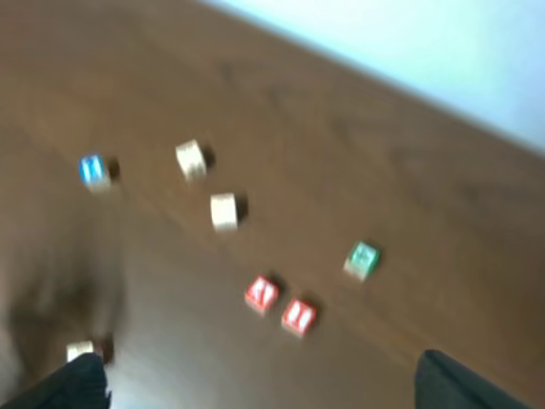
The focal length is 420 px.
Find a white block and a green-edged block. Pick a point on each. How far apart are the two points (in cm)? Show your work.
White block: pixel (222, 201), depth ≈ 53.7 cm
Green-edged block: pixel (363, 258), depth ≈ 50.4 cm
Difference in the image plane ≈ 18.5 cm
Depth difference = 53.7 − 50.4 = 3.3 cm
Total distance = √(difference in the image plane² + depth difference²) = √(18.5² + 3.3²) = 18.8 cm
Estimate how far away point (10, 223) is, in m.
0.581
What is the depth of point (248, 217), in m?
0.562
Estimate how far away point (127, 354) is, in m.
0.515
